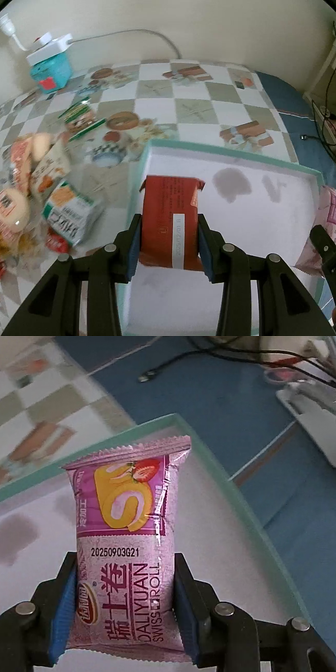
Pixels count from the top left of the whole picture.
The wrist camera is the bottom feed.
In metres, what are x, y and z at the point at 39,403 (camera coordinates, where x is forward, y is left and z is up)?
(0.275, 0.155, 0.124)

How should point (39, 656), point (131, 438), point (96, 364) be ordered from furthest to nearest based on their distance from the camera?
point (96, 364), point (131, 438), point (39, 656)

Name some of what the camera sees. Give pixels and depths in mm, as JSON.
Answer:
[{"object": "white stand", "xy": [316, 425], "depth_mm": 240}, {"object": "pink Swiss roll packet", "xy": [128, 543], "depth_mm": 98}]

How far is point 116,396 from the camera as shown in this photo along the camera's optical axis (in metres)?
0.270

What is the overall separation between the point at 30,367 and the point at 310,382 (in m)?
0.382

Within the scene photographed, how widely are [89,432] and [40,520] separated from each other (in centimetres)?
10.2

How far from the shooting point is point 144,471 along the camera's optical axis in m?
0.106

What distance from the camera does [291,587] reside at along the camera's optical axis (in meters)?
0.149

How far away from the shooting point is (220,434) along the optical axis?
0.241 meters

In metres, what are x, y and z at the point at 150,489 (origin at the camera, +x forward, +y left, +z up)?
(0.104, 0.007, 0.006)

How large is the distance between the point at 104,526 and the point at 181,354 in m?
0.292

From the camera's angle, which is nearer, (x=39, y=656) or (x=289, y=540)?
(x=39, y=656)

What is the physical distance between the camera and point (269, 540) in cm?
19.5

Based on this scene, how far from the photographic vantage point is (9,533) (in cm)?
20.0

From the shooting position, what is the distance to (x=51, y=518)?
206 mm

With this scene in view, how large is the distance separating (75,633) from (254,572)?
12.9 centimetres

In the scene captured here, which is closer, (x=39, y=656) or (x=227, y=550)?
(x=39, y=656)

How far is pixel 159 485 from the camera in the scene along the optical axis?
10.6 cm
